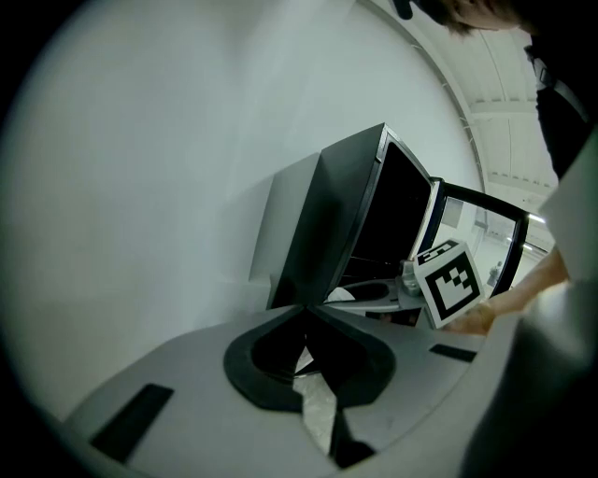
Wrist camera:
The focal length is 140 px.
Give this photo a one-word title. Gripper
What depth does the camera see pixel (347, 260) at, in cm? Roughly is fine. Digits only. 35
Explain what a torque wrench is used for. A torque wrench tightens a bolt or nut to a specific torque so that it is neither too loose nor too tight.
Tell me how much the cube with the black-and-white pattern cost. The photo doesn't show what the cube cost, so I can't tell.
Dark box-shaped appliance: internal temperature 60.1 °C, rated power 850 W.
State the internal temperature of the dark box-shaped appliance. 60.1 °C
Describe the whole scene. A fisheye view looks past a gripper toward a dark, box-shaped appliance with its door open, next to a pale wall. A white cube with a black-and-white square marker sits in front of the opening. Part of a person in dark clothing is visible at the right, under a white ceiling.
Guess how far the point located at (360, 219) is from the lens. Report lengths in cm. Roughly is fine. Digits only. 33
